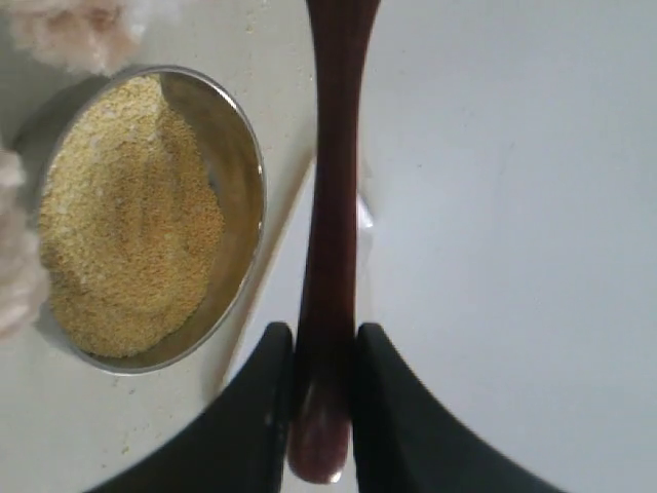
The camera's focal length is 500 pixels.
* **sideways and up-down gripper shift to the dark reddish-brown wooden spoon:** right by 4 millimetres, then up by 74 millimetres
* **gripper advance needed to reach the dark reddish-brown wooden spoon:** 12 millimetres
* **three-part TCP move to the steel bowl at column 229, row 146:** left by 50 millimetres, then up by 16 millimetres, then forward by 169 millimetres
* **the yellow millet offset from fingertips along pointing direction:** 131 millimetres
